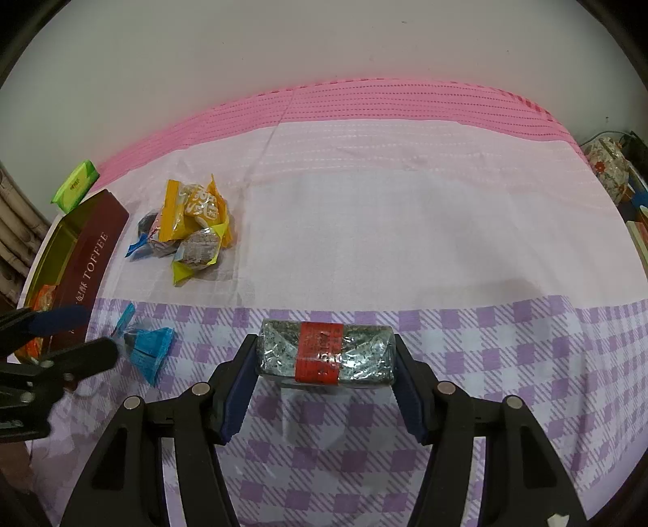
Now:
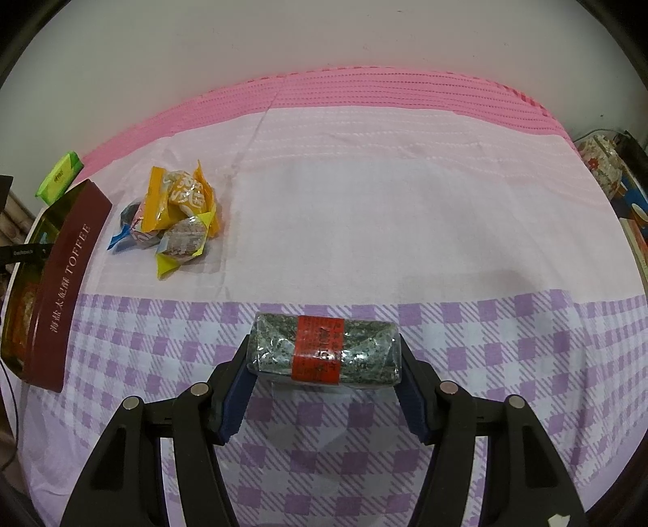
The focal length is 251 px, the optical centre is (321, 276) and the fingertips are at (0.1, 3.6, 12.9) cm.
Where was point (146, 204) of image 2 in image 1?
[163, 215]
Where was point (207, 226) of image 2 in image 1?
[220, 237]
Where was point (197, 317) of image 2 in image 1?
[210, 321]
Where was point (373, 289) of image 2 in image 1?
[374, 296]
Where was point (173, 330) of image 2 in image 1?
[187, 333]
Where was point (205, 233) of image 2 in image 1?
[218, 243]
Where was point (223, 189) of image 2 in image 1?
[235, 202]
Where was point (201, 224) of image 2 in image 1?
[215, 235]
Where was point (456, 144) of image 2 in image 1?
[458, 155]
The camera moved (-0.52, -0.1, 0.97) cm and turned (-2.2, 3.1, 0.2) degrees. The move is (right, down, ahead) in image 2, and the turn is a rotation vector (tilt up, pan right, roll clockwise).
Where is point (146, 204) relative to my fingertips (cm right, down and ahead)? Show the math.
Match in image 1: (163, 215)
Lens distortion: too large to triangulate
Depth ≈ 14.7 cm
Right of the camera ≈ -12.9 cm
Down from the camera ≈ -5.3 cm
From the fingertips = (right, down, depth) - fingertips = (-12.9, -5.3, 14.7) - (0.1, 3.6, 12.9) = (-13.0, -8.9, 1.8) cm
Would closing now pinch that exact spot? no
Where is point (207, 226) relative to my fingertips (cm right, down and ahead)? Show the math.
Match in image 1: (220, 237)
Lens distortion: small
Corrected for the turn = (220, 237) rotated by (2.2, -3.1, -0.2) degrees = (203, 226)
Parallax in x = 203 - 207 = -4 px, too small to triangulate
Depth ≈ 14.9 cm
Right of the camera ≈ -7.4 cm
Down from the camera ≈ -3.3 cm
From the fingertips = (right, down, depth) - fingertips = (-7.4, -3.3, 14.9) - (0.1, 3.6, 12.9) = (-7.5, -6.9, 2.0) cm
Would closing now pinch that exact spot? no
